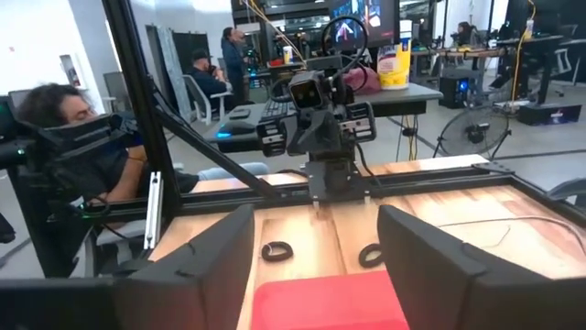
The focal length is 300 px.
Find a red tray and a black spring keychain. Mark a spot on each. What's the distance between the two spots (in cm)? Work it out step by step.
Red tray: at (336, 302), depth ~ 34.3 cm
Black spring keychain: at (276, 246), depth ~ 50.5 cm
Difference across the image ~ 8.1 cm
Depth difference = 50.5 - 34.3 = 16.2 cm
Total distance = sqrt(difference across the image**2 + depth difference**2) = sqrt(8.1**2 + 16.2**2) = 18.1 cm
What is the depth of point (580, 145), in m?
2.72
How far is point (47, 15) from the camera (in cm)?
349.1
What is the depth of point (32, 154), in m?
0.57
